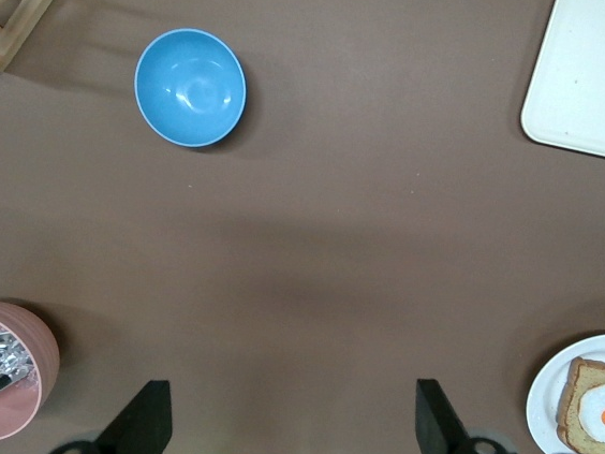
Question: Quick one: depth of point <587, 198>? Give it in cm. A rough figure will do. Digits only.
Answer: 54

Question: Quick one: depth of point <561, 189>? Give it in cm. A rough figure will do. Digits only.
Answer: 54

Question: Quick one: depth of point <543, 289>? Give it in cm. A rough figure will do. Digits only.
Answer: 57

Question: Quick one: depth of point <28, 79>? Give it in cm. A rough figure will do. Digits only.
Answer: 57

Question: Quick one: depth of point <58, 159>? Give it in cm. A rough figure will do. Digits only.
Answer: 59

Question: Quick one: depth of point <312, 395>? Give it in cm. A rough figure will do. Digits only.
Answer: 64

